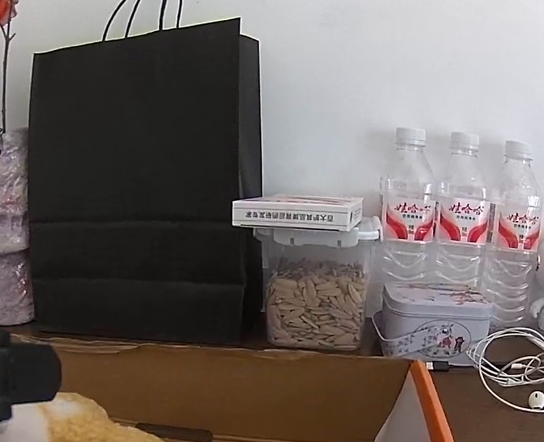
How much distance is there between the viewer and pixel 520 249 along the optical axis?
48.5 centimetres

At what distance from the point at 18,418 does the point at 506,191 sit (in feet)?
1.643

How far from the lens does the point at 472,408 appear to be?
0.350 meters

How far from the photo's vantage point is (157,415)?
313 millimetres

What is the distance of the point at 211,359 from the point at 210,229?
0.625ft

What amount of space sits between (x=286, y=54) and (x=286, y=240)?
0.241 metres

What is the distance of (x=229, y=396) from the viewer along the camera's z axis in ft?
0.989

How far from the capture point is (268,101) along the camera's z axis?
560mm

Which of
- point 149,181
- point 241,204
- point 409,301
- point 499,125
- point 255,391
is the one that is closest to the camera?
point 255,391

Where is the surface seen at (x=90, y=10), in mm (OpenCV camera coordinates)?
(-235, -296, 574)

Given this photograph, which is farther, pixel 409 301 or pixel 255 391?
pixel 409 301

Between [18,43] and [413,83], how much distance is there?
1.721 ft

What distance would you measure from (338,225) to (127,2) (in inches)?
16.36

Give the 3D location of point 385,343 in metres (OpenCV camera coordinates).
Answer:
(0.107, 0.113, 0.436)

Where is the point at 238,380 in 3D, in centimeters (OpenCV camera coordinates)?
(-2.2, 10.2, 29.9)

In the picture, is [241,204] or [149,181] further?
[149,181]

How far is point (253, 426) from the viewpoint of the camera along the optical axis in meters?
0.303

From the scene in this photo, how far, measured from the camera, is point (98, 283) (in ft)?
1.640

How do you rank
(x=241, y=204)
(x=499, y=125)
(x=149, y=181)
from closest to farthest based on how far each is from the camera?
(x=241, y=204), (x=149, y=181), (x=499, y=125)

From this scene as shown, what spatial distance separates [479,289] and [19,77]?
0.653 meters

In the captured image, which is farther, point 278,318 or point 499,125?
point 499,125

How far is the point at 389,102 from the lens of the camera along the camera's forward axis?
21.24 inches

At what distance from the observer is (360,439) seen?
29.3cm
